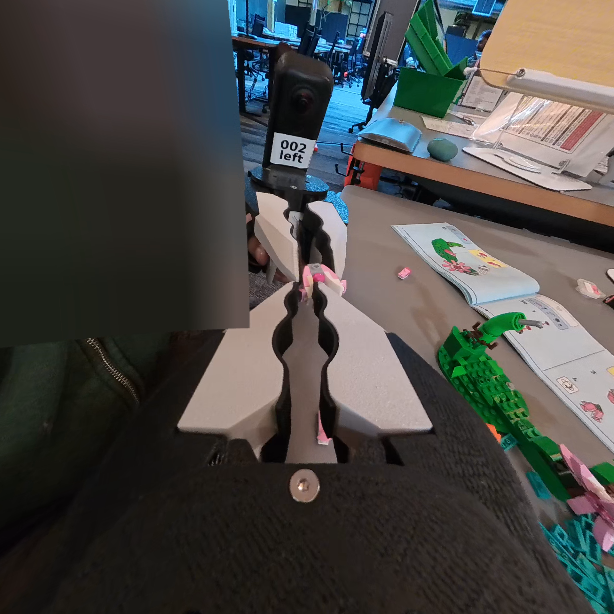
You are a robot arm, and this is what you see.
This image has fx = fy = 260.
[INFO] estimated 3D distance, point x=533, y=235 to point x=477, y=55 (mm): 1231
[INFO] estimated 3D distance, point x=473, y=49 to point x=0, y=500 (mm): 6103
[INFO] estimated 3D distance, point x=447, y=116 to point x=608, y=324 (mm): 927
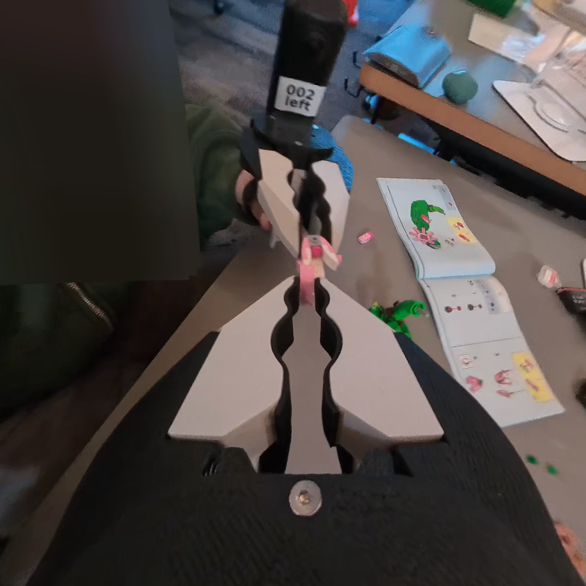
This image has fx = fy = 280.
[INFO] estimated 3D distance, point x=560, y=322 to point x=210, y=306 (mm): 476
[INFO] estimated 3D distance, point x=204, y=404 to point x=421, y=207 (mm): 465
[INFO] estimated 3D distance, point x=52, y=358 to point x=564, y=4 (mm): 740
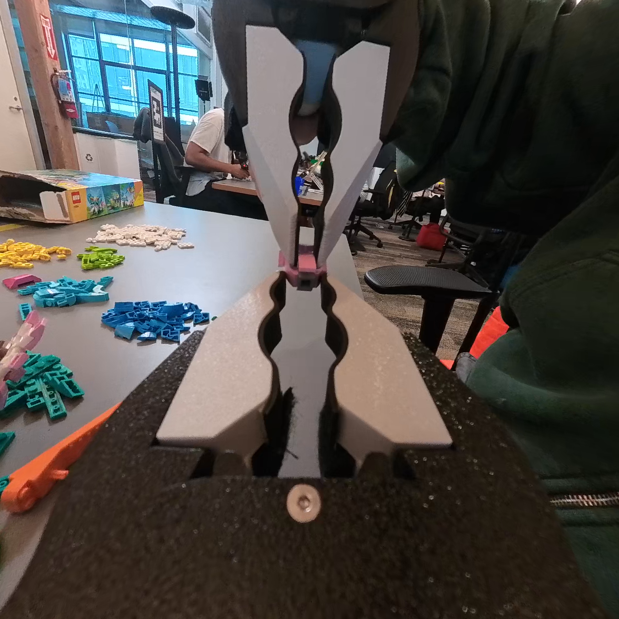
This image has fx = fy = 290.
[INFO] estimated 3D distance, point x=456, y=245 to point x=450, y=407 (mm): 3994
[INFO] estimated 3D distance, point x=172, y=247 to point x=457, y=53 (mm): 454
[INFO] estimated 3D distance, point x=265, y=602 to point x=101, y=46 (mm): 6874
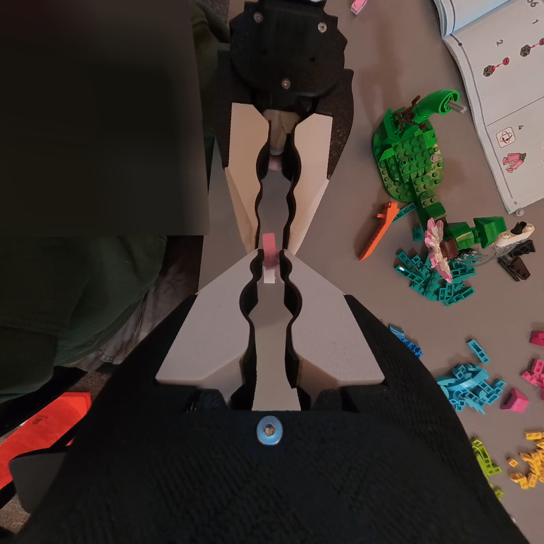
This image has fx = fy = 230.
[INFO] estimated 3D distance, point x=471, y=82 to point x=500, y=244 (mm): 182
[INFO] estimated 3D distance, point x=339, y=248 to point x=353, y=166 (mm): 92
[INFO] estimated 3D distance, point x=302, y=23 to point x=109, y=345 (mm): 431
